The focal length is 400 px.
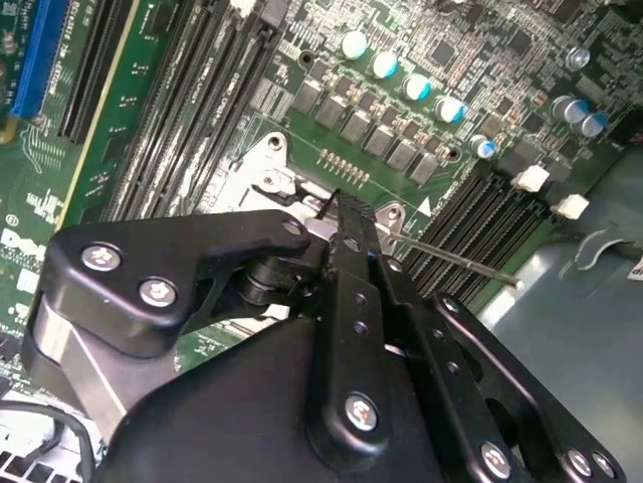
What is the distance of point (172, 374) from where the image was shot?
0.069 metres

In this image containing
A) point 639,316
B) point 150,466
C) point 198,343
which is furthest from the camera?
point 198,343

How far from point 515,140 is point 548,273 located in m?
0.059

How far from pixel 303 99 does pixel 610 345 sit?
5.27 inches

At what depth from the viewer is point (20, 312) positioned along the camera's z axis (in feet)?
0.633

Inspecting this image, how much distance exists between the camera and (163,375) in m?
0.068

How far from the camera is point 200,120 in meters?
0.151

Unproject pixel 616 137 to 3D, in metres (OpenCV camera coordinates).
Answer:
(0.115, -0.039, 0.152)

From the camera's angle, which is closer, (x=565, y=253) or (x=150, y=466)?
(x=150, y=466)

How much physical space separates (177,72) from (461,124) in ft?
0.353

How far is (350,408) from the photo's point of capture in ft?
0.208

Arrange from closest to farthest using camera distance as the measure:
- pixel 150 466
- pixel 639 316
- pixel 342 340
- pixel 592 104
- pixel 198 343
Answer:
pixel 150 466, pixel 342 340, pixel 639 316, pixel 592 104, pixel 198 343

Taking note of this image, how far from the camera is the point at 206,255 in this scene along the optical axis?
0.087m

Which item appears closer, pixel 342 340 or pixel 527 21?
pixel 342 340

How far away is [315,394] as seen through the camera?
6.7 centimetres

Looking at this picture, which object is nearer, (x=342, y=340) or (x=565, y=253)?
(x=342, y=340)

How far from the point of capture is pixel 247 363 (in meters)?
0.071

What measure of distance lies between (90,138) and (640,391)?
18.2 centimetres

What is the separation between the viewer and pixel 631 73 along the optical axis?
0.143 metres

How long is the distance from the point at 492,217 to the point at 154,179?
0.140 metres

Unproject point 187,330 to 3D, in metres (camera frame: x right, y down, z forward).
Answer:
(-0.033, 0.023, 0.098)

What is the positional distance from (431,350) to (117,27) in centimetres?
14.3

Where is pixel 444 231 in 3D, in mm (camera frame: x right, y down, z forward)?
(53, -3, 168)
